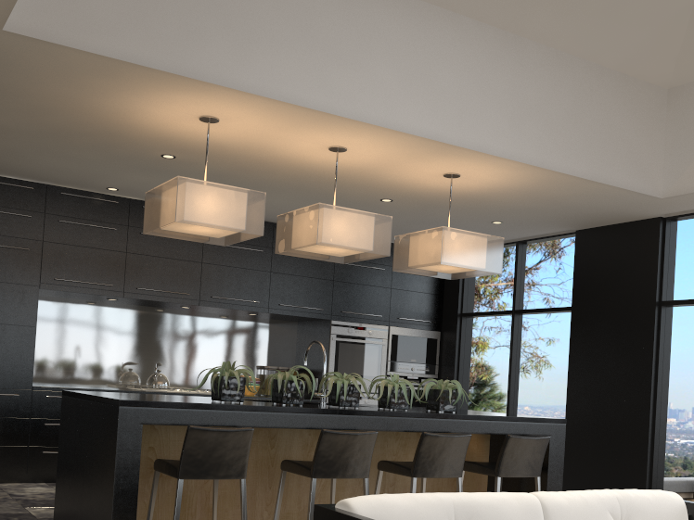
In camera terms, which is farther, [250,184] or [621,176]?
[250,184]

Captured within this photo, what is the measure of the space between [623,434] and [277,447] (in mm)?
3309

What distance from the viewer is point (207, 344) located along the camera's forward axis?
27.1 feet

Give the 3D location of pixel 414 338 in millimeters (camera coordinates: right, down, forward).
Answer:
(723, 850, 8813)

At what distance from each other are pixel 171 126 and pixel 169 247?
2.42 m

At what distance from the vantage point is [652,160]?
6272mm

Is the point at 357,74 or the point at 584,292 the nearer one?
the point at 357,74

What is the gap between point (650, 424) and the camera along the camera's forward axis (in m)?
6.65

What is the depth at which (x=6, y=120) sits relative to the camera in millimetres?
5200

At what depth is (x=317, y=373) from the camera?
8352 mm

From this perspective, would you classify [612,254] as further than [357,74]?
Yes

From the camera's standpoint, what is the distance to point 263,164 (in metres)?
5.94

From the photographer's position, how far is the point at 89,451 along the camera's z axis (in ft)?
14.0

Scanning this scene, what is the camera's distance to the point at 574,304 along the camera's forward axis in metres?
7.51

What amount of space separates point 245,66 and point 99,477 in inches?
90.7

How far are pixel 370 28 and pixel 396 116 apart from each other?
52 cm

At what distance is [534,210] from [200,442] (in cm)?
392

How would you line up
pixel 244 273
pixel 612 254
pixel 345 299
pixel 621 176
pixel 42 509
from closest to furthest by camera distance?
1. pixel 42 509
2. pixel 621 176
3. pixel 612 254
4. pixel 244 273
5. pixel 345 299

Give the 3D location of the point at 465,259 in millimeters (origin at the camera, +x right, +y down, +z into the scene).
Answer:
(793, 0, 5596)

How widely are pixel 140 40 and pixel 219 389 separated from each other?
1860 mm

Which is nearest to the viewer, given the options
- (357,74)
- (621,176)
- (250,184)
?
(357,74)

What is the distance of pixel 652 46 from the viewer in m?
5.91

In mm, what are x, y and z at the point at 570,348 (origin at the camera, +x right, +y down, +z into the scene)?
(2017, 802, 7468)
